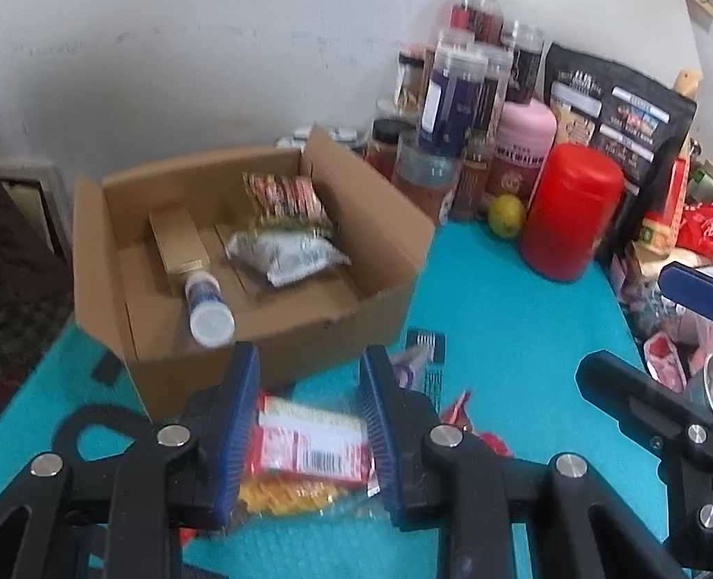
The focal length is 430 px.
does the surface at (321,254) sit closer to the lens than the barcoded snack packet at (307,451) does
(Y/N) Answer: N
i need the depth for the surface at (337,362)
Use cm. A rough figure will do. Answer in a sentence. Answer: The z-distance from the camera to the surface at (337,362) is 36cm.
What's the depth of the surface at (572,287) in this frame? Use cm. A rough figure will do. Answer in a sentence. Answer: Relative to the camera, the surface at (572,287) sits at a depth of 49cm.
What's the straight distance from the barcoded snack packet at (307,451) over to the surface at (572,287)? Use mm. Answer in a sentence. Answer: The segment joining the barcoded snack packet at (307,451) and the surface at (572,287) has a length of 397mm.
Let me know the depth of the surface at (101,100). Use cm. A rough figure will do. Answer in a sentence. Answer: The surface at (101,100) appears at a camera distance of 62cm.
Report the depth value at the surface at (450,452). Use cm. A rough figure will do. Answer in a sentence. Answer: From where the picture was taken, the surface at (450,452) is about 8cm away.
